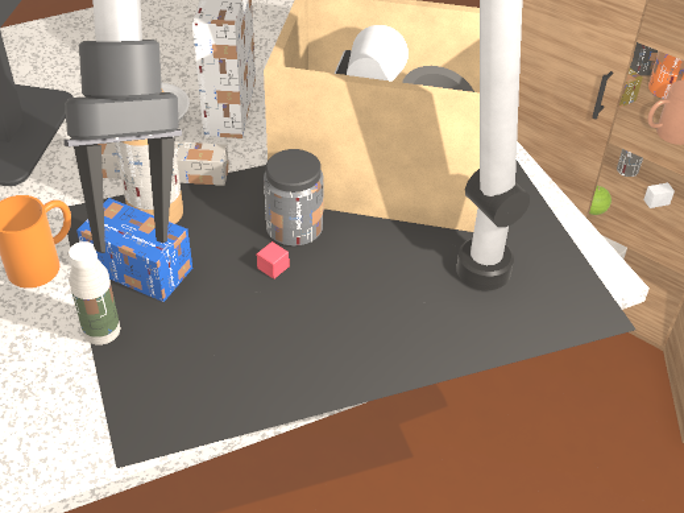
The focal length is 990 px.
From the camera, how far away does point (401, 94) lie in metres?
1.21

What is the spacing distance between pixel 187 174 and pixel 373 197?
269 millimetres

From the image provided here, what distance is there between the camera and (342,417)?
2262 mm

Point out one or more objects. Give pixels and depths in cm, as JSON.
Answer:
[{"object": "box", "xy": [141, 251], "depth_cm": 120.9}, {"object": "block", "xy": [273, 260], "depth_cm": 126.4}, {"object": "bottle", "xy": [92, 294], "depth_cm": 113.6}]

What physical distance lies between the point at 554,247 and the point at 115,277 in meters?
0.58

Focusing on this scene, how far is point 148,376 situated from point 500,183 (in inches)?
18.59

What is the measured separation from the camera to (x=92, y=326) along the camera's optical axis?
1175 millimetres

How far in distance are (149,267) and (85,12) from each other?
69.3cm

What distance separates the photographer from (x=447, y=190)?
1.30 meters

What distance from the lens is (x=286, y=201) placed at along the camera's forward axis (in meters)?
1.26

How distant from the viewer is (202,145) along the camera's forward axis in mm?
1396

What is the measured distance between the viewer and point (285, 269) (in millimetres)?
1292

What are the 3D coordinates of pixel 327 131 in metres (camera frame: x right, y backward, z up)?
(-0.019, -1.275, 0.161)

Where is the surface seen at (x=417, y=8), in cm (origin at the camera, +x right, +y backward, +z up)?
(10.1, -133.6, 33.3)

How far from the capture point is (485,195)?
117.8cm
